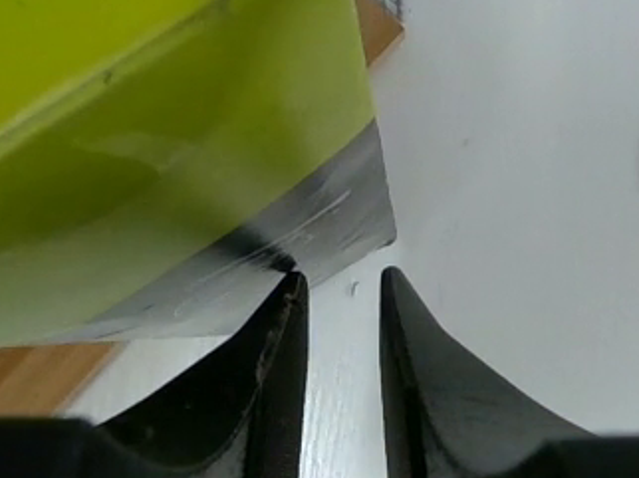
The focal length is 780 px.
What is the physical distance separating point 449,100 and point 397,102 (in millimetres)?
16

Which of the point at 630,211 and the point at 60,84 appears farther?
the point at 630,211

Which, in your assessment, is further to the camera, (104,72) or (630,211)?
(630,211)

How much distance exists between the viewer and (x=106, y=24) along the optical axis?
7.0cm

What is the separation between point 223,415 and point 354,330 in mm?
163

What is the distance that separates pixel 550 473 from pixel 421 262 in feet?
0.686

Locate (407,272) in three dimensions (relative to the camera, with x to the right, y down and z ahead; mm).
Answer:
(28, 10, 242)

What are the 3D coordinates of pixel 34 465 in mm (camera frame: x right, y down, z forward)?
(-12, 10, 34)

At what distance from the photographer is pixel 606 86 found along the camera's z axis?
9.44 inches

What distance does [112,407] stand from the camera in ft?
0.817

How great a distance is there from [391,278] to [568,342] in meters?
0.117

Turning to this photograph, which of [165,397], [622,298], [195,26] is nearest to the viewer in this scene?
[195,26]

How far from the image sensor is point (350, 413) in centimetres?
24.1

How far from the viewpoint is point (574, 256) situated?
0.237 metres

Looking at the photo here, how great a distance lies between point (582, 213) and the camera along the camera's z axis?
23.8cm

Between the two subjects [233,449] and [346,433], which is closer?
[233,449]

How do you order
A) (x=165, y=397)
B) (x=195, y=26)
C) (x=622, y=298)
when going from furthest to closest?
(x=622, y=298) → (x=165, y=397) → (x=195, y=26)

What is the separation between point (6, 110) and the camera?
69 mm

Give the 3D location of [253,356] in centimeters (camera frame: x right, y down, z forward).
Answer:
(-0.8, 1.5, 10.0)

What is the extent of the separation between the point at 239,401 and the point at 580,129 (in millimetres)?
186

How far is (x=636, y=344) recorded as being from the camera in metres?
0.233

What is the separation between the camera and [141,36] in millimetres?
69
